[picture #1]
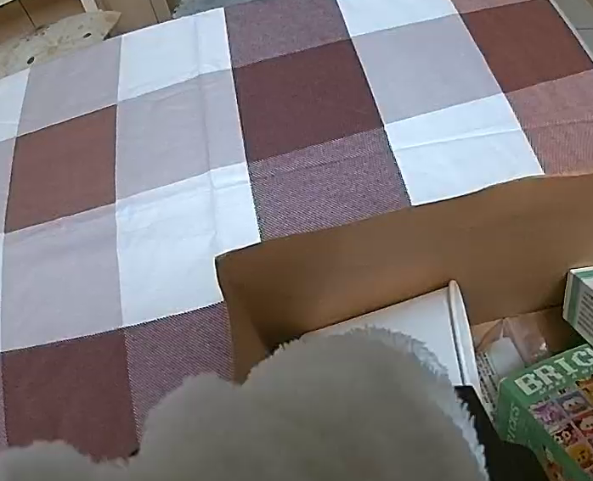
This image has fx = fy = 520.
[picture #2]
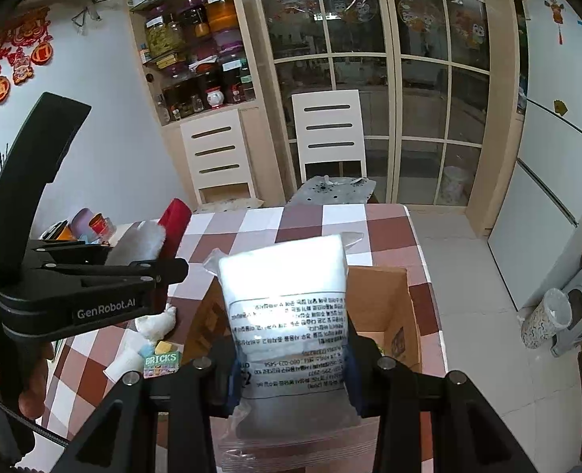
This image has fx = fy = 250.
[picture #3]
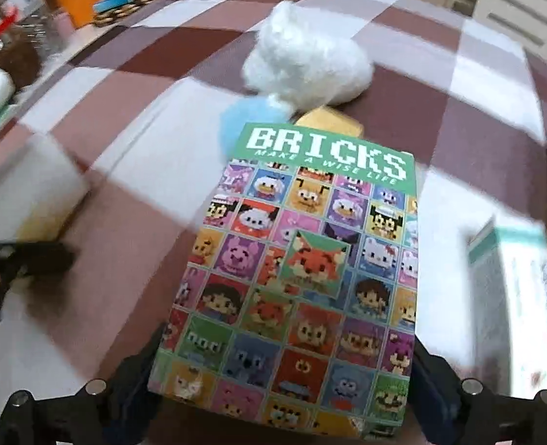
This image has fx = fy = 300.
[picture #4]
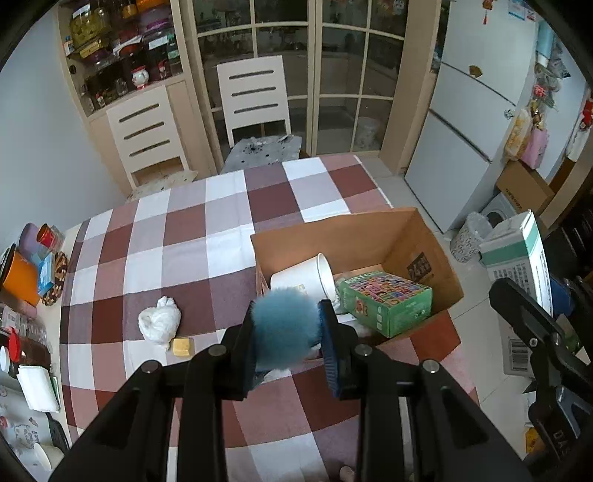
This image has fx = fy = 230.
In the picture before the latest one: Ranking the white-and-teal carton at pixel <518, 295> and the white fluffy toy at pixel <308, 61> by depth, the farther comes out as the white fluffy toy.
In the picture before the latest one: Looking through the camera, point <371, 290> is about 91 millimeters away.
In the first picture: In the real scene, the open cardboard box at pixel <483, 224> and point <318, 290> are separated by 62 millimeters, point to point.
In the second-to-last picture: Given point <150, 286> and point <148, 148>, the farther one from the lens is point <148, 148>.
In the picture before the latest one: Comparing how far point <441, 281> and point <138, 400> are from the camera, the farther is point <441, 281>.
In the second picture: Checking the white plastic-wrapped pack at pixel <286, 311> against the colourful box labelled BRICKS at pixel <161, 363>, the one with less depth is the white plastic-wrapped pack.
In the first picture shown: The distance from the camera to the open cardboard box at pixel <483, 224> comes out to 166 millimeters.
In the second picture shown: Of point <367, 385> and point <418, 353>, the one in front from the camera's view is point <367, 385>.
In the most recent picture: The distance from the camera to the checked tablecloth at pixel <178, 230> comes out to 451 millimeters.
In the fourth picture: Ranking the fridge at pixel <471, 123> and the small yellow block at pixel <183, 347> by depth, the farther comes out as the fridge.
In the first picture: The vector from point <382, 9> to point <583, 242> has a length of 312 millimeters.
